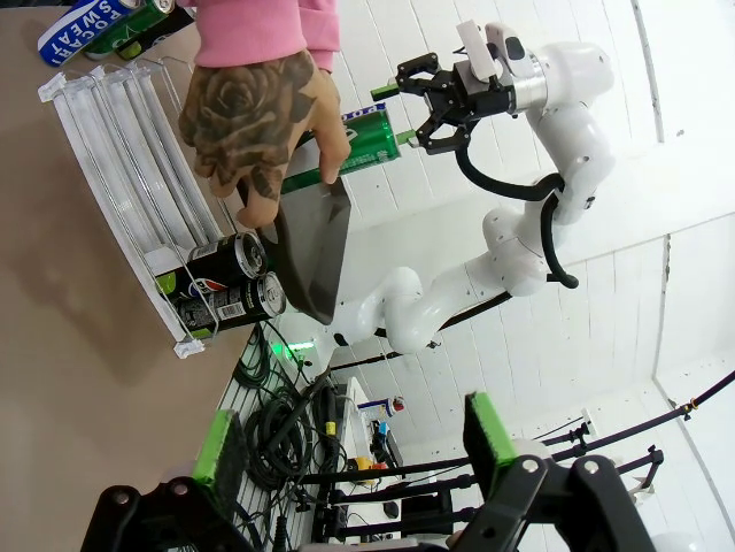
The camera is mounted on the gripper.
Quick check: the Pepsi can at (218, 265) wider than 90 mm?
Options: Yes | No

No

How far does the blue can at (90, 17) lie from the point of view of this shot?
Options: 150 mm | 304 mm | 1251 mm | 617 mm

304 mm

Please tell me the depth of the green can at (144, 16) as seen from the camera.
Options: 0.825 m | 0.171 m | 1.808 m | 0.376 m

0.376 m

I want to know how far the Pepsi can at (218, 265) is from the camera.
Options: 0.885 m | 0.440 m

0.440 m

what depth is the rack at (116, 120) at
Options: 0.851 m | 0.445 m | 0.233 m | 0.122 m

0.445 m

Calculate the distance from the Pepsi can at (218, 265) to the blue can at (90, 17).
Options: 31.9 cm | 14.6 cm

31.9 cm

